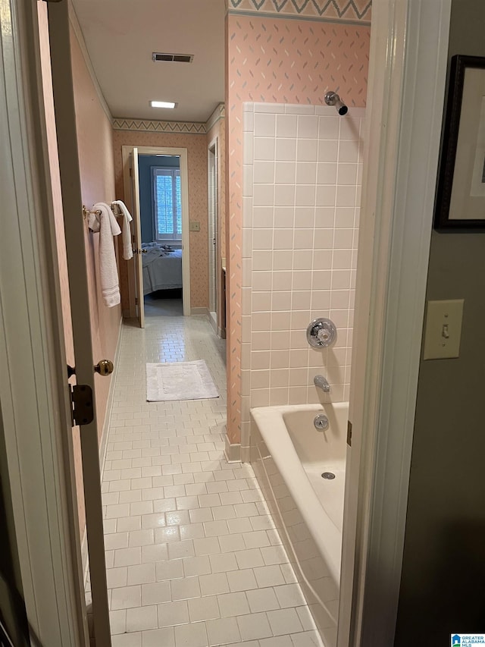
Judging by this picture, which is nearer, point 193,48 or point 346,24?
point 346,24

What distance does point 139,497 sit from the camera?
2.42 m

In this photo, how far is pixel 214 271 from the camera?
614 centimetres

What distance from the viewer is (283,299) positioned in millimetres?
2564

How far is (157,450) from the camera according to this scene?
2893 millimetres

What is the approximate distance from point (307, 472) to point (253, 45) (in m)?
2.18

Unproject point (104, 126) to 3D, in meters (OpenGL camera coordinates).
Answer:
(-1.34, 1.91, -4.55)

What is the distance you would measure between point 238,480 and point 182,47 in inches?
113

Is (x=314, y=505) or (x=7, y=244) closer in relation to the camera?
(x=7, y=244)

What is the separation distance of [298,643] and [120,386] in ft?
8.75

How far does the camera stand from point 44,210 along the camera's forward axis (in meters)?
0.81

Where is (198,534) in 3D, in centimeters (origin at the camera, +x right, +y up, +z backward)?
(-20, -96, -215)

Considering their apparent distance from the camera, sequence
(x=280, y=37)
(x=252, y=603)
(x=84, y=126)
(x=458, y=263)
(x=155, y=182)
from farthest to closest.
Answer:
(x=155, y=182) > (x=84, y=126) > (x=280, y=37) > (x=252, y=603) > (x=458, y=263)

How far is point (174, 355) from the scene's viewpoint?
472cm

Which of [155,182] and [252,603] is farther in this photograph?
[155,182]

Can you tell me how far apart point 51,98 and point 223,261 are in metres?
3.30

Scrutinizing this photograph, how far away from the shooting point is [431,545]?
1063mm

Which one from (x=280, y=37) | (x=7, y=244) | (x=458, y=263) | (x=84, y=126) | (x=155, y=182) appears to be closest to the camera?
(x=7, y=244)

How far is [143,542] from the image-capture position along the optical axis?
2094 mm

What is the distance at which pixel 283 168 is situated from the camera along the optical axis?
2.41 meters

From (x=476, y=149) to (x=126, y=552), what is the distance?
1.99 meters

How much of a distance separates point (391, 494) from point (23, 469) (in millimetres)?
739

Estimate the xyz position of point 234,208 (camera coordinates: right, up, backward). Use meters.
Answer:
(-0.04, 0.60, -2.44)
